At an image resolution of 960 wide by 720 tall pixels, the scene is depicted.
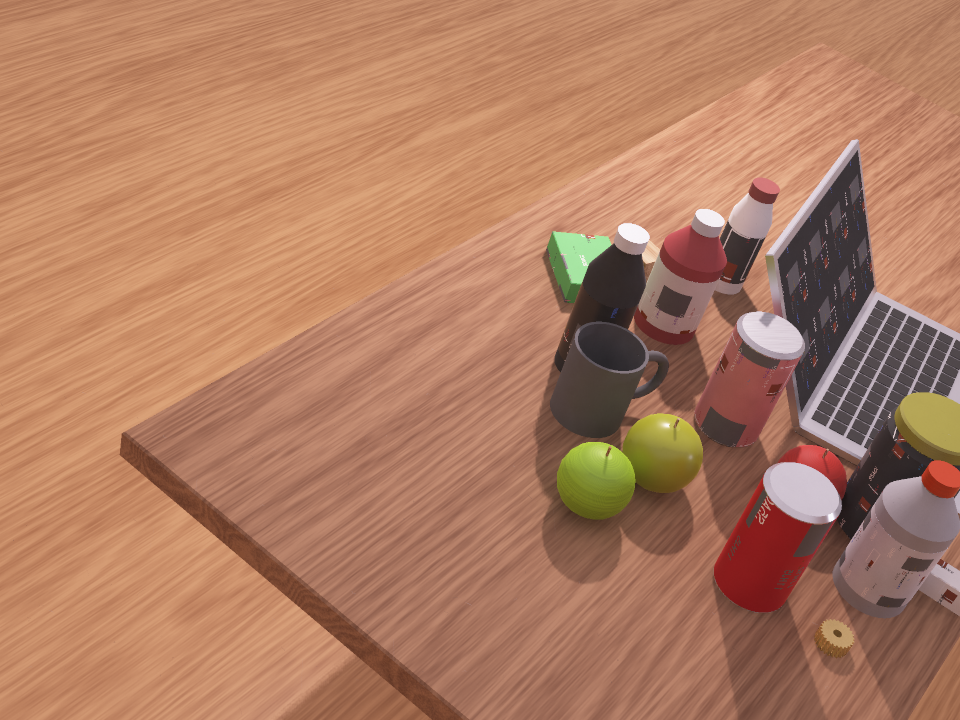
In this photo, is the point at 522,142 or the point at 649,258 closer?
the point at 649,258

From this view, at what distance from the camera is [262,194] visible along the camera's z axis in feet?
8.051

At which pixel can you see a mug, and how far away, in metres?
(597, 388), 1.180 metres

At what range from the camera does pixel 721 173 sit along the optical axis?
1653 millimetres

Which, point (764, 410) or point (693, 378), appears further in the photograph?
point (693, 378)

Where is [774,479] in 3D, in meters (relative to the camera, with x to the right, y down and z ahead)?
(0.235, 0.095, 1.048)

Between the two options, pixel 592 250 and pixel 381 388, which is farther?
pixel 592 250

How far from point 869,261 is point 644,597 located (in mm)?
584

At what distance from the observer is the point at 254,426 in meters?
1.124

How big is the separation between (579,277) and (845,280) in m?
0.291

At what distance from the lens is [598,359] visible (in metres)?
1.244

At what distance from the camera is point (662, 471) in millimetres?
1143

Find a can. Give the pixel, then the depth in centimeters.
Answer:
(776, 536), 104.4 centimeters

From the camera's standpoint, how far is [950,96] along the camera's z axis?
3565 mm

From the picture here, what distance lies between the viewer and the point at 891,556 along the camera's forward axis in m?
1.091

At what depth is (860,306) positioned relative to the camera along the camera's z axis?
4.771ft

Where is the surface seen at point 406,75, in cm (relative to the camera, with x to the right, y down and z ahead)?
(-16.4, -63.4, 292.4)

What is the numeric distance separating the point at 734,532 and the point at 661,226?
0.526 meters

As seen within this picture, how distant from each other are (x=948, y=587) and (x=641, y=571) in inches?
11.00
